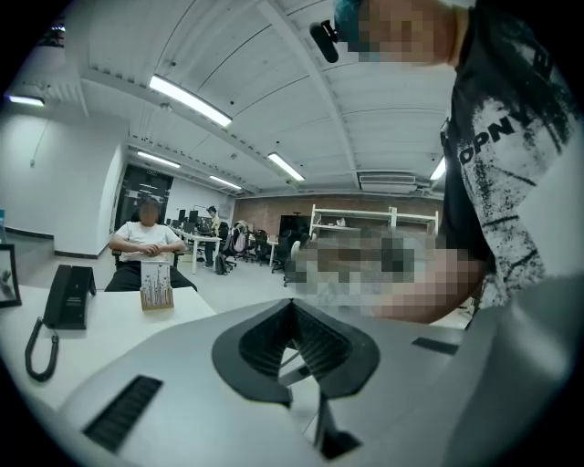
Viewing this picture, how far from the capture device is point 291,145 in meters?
2.555

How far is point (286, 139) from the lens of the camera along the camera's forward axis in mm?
2369

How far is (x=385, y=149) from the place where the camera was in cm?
202.9

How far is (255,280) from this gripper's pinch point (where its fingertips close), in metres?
3.155

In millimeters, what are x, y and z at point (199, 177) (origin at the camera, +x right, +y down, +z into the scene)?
(-3018, -1808, 3855)

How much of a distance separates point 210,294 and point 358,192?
4.203 meters

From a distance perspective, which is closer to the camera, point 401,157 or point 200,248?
point 401,157

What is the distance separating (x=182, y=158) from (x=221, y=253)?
3.017 meters

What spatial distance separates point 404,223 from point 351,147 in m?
2.240

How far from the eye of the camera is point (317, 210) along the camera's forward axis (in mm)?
3625

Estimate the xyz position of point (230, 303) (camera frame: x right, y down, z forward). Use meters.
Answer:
(-0.922, 1.081, 1.850)

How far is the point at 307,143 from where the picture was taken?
7.945ft

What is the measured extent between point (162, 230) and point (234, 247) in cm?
181.8

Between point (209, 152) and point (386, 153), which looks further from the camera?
point (209, 152)

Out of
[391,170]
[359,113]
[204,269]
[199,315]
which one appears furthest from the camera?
[204,269]

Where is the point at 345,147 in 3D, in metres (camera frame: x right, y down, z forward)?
(0.936, -1.474, 2.068)

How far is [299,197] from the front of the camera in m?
4.633

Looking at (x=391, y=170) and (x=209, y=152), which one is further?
(x=209, y=152)

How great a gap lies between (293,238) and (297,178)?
1.473 m

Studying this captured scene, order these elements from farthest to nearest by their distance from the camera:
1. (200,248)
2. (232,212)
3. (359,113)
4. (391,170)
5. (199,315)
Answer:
(232,212)
(200,248)
(391,170)
(359,113)
(199,315)

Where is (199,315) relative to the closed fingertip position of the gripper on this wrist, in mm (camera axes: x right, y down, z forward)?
(-293, 205, 232)

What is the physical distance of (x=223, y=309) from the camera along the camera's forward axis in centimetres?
165.3

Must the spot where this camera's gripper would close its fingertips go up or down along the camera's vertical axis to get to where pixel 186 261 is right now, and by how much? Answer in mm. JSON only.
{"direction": "down", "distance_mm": 706}

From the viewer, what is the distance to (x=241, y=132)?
2235 mm

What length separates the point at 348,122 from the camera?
1691mm

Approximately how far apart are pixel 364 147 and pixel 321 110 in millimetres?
1122

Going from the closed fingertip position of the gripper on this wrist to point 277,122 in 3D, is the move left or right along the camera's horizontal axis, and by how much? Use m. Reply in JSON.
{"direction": "left", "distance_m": 0.233}
